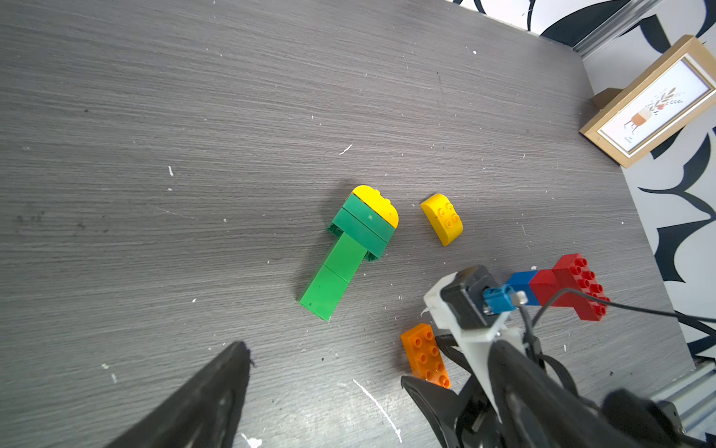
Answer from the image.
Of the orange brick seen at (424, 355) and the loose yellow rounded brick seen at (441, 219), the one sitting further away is the loose yellow rounded brick.
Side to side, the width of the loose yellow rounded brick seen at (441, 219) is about 4 centimetres.
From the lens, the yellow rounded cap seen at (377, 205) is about 28 centimetres away.
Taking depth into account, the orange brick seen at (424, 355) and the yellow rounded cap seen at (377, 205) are 16 centimetres apart.
